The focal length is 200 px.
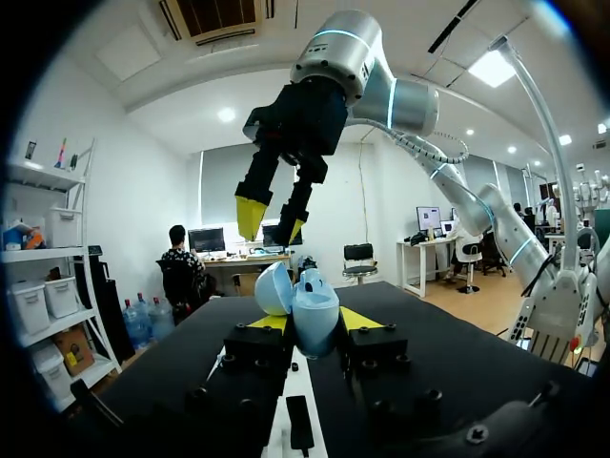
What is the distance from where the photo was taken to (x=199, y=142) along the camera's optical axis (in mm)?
2457

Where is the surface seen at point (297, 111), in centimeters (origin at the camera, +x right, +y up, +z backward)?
(-1.7, 12.1, -17.3)

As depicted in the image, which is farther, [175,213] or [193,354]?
[175,213]

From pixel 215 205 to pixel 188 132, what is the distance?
1213 mm

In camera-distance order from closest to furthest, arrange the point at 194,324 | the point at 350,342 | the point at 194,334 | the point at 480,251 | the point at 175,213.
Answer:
1. the point at 350,342
2. the point at 194,334
3. the point at 194,324
4. the point at 480,251
5. the point at 175,213

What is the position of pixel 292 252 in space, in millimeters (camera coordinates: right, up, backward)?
(-318, -275, -2832)

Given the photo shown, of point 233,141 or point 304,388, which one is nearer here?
point 304,388

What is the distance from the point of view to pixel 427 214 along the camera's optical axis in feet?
8.555

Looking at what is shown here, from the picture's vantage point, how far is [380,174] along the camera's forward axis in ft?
9.797

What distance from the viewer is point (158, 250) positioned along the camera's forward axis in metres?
2.001

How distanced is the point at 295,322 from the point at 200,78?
2.123 m

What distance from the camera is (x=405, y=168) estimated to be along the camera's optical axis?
2919 millimetres

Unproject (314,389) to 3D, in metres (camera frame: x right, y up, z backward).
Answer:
(-0.001, -0.213, -0.213)

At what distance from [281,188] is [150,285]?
227.2 cm

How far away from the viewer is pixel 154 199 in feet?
6.445

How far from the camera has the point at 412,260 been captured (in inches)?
110.41

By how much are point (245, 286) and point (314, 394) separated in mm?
1360

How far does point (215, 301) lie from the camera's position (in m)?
0.628

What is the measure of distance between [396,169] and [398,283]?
5.859 ft

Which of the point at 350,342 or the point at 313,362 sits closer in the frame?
the point at 350,342

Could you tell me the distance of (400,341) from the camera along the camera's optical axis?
2.64 inches

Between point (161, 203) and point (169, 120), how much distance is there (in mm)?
1104

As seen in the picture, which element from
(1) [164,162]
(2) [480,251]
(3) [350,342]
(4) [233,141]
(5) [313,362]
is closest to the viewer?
(3) [350,342]
